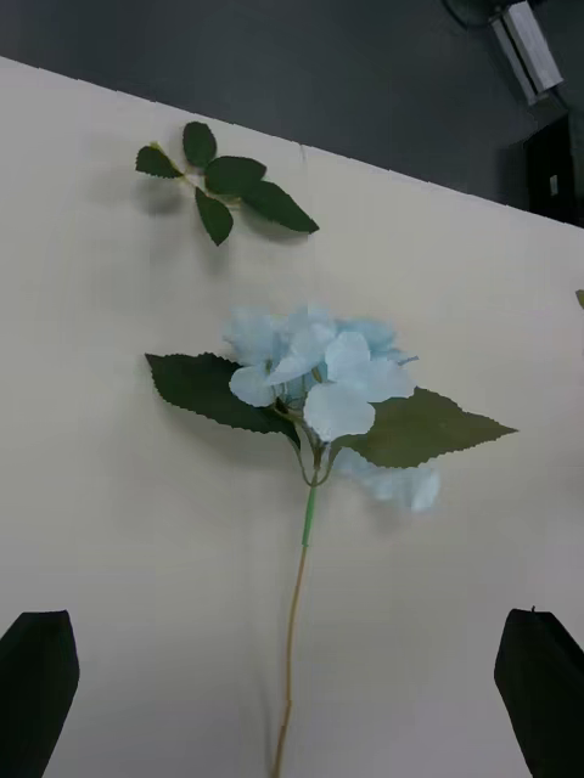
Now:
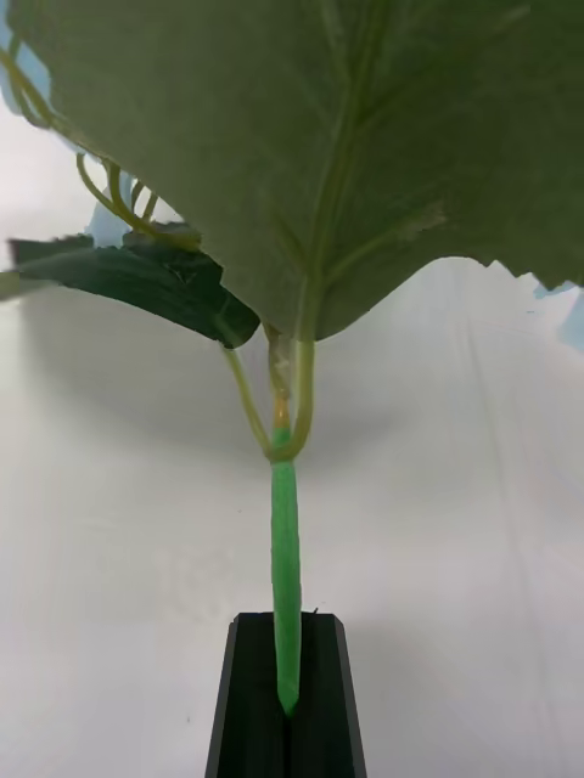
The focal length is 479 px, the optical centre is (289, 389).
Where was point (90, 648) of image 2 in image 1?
[165, 532]
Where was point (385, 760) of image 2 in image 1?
[284, 580]
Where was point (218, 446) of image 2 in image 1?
[223, 442]
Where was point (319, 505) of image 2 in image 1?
[264, 471]
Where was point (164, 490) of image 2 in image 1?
[199, 461]
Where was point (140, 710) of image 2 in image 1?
[186, 560]
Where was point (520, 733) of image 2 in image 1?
[334, 569]
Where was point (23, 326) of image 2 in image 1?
[134, 374]
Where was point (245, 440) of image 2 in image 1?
[235, 440]
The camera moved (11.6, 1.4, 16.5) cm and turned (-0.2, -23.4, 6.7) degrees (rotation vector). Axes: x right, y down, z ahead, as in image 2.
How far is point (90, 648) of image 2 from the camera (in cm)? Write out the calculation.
Same point in image 1: (165, 532)
Lens distortion: small
Without the rotation = (165, 532) rotated by (0.2, 23.4, -6.7) degrees = (381, 530)
Shift in x = 381 − 90 = 291 px
Pixels from centre = 381 − 289 = 92 px
Depth = (focal length × move right − pixels from centre × move ahead) ÷ shift = (479 × 11.6 − 92 × 16.5) ÷ 291 = (5556.4 − 1518) ÷ 291 = 4038.4 ÷ 291 = 13.9 cm
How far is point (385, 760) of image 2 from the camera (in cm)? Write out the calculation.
Same point in image 1: (284, 580)
Lens distortion: too large to triangulate
Depth by eye ≈ 14.1 cm
